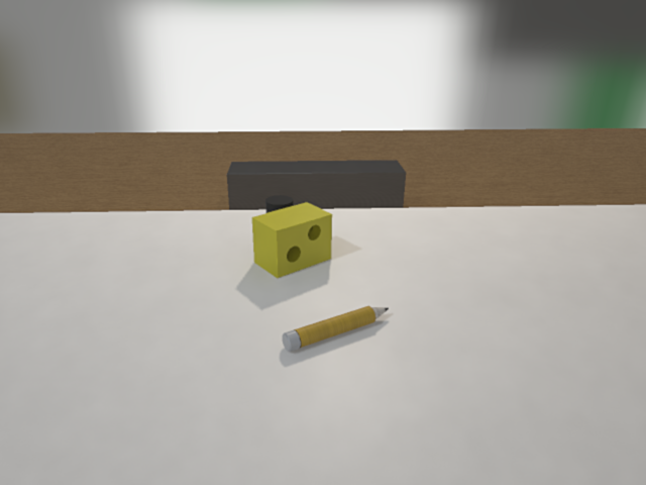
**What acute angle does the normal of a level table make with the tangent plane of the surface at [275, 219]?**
90°

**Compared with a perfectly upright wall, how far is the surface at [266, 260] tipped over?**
0°

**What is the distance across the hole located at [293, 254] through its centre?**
17 millimetres

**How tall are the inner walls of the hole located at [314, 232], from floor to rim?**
13 millimetres

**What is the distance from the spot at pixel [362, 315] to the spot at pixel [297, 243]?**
115 millimetres

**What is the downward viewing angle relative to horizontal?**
25°

